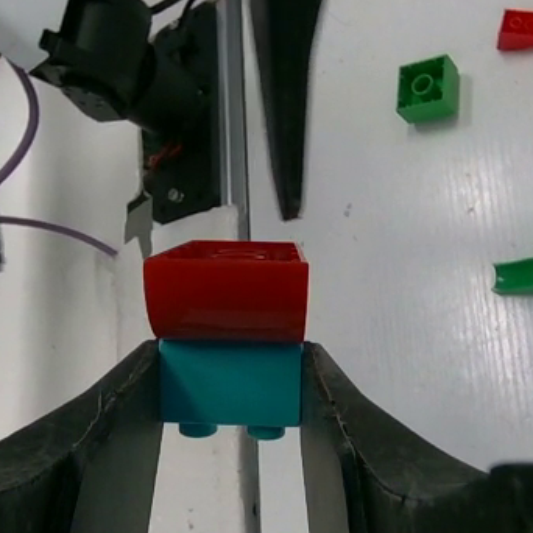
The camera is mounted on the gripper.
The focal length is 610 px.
### Looking at the frame, which way is the green brick @ column 426, row 83 from the blue brick @ column 215, row 382, up or down?
Up

### Which is it in the photo: is the green brick @ column 426, row 83 to the left or to the right of the blue brick @ column 215, row 382?
Right

### Does the green brick @ column 426, row 83 measure wider than 2 cm?
Yes

### With the green brick @ column 426, row 83 as the destination, does the blue brick @ column 215, row 382 travel closer to the camera or farther from the camera?
Farther

